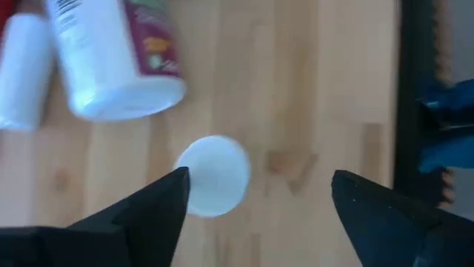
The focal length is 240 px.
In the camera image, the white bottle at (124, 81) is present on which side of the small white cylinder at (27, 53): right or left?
right
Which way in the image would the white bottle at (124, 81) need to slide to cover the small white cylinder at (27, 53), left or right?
left
